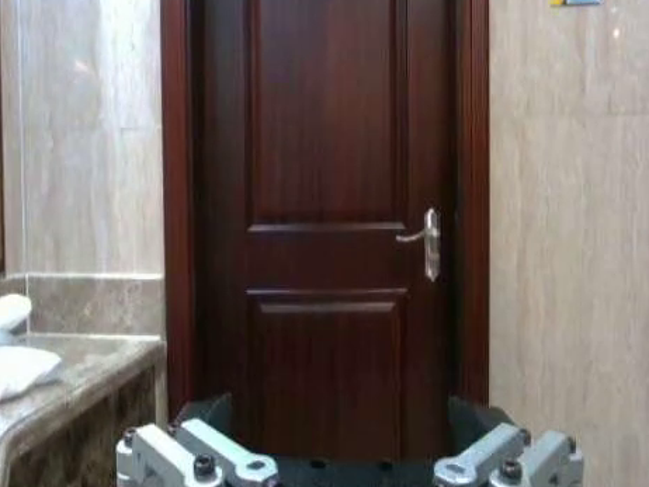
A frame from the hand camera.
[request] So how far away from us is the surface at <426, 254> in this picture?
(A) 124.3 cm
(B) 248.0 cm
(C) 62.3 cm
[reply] A
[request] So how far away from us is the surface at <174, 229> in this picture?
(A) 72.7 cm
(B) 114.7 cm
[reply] B
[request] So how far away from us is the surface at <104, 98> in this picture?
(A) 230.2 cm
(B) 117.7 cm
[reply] B
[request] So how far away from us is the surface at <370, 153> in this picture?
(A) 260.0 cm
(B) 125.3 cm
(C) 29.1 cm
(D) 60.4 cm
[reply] B
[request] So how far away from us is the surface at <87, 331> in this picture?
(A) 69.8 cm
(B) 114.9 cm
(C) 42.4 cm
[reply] B
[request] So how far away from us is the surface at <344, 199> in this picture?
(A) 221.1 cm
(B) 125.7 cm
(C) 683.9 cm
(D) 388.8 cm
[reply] B
